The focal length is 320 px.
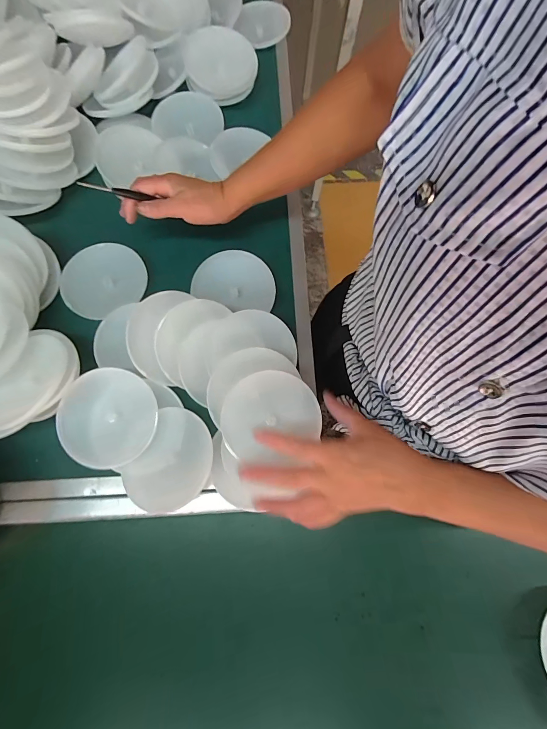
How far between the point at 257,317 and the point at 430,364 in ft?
0.750

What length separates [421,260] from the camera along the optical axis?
0.552ft

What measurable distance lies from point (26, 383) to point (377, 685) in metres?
0.855

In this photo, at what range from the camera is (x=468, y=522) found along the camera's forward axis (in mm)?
264

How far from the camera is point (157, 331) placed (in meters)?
0.376

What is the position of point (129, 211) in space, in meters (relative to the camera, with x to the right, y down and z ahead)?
(-0.170, -0.181, 0.377)

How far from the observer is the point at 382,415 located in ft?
1.069

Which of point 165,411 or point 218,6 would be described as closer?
point 165,411

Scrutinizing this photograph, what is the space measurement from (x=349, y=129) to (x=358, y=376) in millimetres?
246

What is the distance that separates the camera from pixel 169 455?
37.0 centimetres

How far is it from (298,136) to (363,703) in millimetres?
947

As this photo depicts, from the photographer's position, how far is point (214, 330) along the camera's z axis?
38.9 cm

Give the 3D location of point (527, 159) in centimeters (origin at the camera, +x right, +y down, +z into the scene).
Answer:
(10.0, -8.1, 12.6)

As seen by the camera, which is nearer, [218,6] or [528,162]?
[528,162]

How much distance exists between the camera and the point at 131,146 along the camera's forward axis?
472 mm

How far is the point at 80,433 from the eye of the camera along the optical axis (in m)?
0.363

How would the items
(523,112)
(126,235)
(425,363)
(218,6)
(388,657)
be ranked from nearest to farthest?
1. (523,112)
2. (425,363)
3. (126,235)
4. (218,6)
5. (388,657)

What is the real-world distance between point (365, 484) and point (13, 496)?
40.4cm

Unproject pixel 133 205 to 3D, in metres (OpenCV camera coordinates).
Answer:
(-0.164, -0.187, 0.373)

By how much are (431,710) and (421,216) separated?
35.06 inches

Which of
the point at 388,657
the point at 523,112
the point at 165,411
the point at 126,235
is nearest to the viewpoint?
the point at 523,112

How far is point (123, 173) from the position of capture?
0.485 meters

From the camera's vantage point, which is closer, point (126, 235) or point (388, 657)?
point (126, 235)
